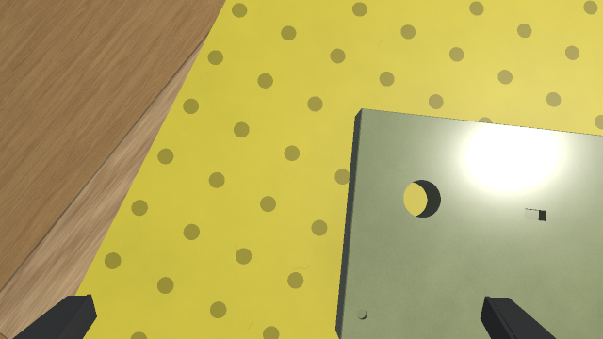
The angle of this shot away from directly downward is 6 deg.
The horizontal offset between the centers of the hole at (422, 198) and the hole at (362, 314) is 2.7 inches.
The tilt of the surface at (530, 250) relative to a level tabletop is 0 deg.
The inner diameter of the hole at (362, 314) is 0.2 inches.
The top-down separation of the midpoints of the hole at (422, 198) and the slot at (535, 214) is 2.4 inches.
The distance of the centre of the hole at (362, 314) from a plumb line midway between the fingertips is 1.9 inches.
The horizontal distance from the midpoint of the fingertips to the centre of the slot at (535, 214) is 5.4 inches.
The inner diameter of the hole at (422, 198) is 0.8 inches.
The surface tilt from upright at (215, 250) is 90 deg.
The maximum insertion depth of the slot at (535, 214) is 0.2 inches.
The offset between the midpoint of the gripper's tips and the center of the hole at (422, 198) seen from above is 3.1 inches.
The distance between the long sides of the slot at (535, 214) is 0.2 inches.
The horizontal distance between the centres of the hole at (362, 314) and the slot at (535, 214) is 4.2 inches.
